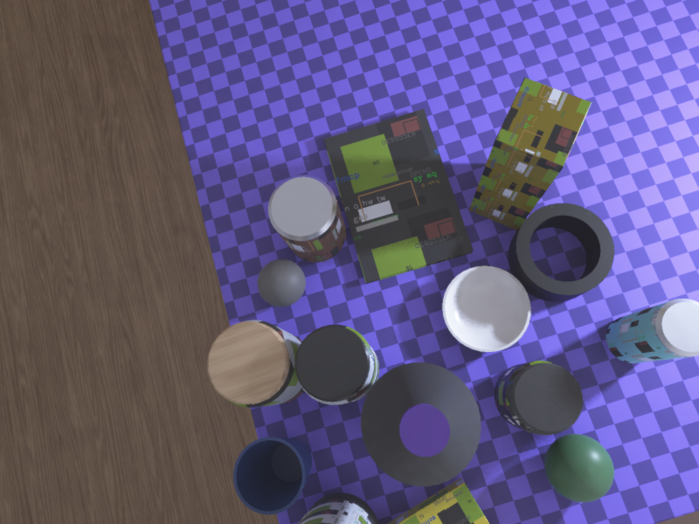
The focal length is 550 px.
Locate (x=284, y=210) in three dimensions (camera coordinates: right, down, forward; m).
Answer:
(-0.069, -0.055, 0.584)

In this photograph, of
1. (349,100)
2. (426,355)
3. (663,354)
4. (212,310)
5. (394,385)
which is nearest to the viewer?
(394,385)

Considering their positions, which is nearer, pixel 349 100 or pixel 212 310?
pixel 349 100

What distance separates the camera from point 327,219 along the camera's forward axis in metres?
0.577

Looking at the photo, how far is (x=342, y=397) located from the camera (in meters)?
0.495

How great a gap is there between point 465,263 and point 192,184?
1.269 meters

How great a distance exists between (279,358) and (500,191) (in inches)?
11.32

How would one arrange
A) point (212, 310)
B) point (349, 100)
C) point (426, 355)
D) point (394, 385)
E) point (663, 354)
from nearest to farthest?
point (394, 385), point (663, 354), point (426, 355), point (349, 100), point (212, 310)

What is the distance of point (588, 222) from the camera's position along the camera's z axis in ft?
2.012

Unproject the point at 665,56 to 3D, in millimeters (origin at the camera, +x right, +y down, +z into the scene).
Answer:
(402, -262, 700)

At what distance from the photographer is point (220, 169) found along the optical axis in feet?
2.368

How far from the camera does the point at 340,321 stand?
0.662 metres

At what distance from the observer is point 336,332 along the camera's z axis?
1.671 ft

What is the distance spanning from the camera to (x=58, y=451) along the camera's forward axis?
158.5cm

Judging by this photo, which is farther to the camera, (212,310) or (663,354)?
(212,310)

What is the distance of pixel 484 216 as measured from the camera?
671mm

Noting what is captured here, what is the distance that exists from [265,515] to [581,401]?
1.204m

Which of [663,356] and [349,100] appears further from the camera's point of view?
[349,100]

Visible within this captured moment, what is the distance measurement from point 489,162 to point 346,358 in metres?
0.232

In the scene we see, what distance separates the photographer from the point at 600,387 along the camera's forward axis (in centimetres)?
61.8

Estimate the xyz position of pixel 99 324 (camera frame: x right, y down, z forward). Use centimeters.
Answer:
(-75.5, 18.8, 166.0)

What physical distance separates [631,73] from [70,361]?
161.1 centimetres

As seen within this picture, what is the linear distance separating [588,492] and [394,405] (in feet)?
0.971
